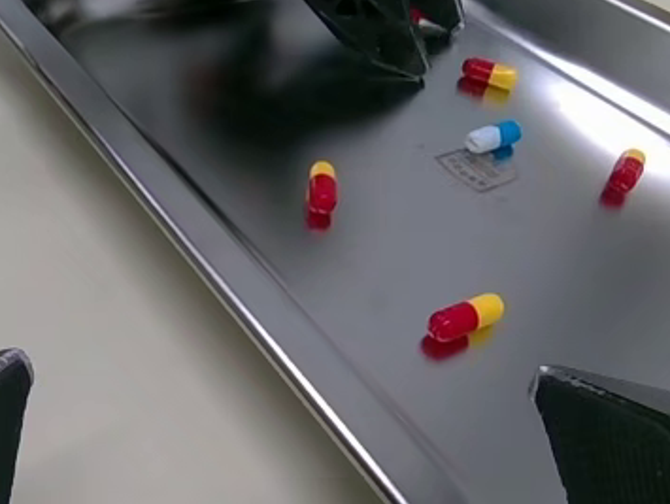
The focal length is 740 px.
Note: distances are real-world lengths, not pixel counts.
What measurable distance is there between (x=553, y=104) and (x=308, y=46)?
0.290ft

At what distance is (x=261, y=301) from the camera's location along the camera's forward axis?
14.2 centimetres

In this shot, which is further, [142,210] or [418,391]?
[142,210]

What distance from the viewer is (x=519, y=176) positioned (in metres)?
0.237

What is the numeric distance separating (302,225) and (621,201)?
100 millimetres

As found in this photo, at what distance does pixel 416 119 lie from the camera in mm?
252

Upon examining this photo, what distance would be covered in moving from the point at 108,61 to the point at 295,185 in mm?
86

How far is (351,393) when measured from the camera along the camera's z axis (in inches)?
5.03

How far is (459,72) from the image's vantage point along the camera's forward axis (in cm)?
28.2

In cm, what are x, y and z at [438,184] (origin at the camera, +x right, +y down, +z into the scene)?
(3.0, -1.9, 22.7)

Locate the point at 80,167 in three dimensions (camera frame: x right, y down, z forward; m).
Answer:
(-0.072, -0.024, 0.205)

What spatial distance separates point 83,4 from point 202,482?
19.1cm

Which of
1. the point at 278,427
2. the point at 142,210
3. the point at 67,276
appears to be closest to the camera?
the point at 278,427

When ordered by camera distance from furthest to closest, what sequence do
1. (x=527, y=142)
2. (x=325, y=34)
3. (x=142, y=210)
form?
(x=325, y=34)
(x=527, y=142)
(x=142, y=210)

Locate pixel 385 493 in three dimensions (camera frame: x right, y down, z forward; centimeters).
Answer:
(0.8, 3.8, 11.5)

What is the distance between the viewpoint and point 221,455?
0.143 m

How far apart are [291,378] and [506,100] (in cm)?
17.3

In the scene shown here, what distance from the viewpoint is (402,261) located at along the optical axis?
0.646 feet

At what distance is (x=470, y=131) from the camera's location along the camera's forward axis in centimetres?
25.2

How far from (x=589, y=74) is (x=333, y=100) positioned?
0.102 m

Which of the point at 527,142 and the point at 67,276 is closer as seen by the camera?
the point at 67,276

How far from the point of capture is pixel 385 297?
0.608 ft
